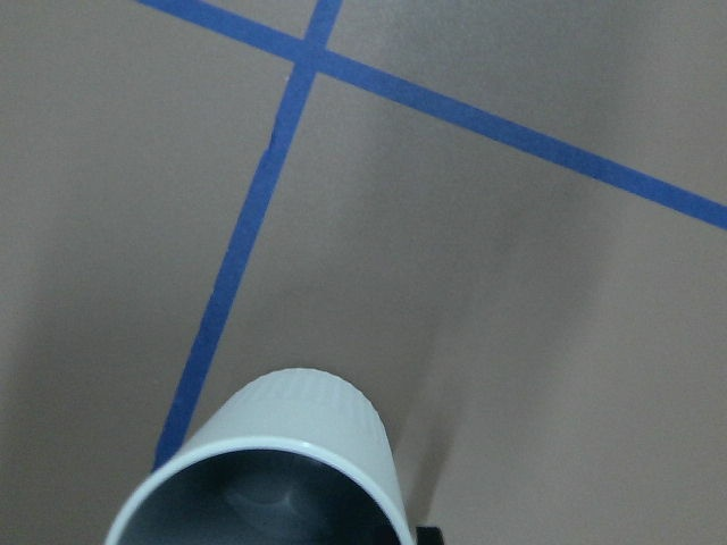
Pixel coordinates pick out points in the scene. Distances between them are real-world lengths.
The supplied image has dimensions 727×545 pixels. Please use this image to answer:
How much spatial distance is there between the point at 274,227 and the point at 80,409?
0.113 m

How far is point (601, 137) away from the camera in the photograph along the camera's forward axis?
232mm

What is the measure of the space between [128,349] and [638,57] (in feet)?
0.840

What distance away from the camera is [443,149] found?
0.749 ft

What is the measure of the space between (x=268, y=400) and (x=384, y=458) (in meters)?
0.042

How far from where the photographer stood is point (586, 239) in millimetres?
233

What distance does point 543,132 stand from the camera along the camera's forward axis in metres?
0.231

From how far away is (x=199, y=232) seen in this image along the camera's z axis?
0.223 metres

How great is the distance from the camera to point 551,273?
0.763 ft

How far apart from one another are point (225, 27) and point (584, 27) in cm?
15.6

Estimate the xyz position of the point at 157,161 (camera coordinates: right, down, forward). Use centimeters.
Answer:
(-8.7, -4.6, 22.1)

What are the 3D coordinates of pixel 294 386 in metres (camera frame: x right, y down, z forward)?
(-0.026, 0.042, 0.192)

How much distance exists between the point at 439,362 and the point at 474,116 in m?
0.109

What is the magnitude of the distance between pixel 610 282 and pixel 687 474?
0.096m

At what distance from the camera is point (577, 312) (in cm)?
23.4

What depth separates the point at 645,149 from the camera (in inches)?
9.20

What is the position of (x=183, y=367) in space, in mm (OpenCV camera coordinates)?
(-77, 41, 224)

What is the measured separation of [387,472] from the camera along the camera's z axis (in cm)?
15.2
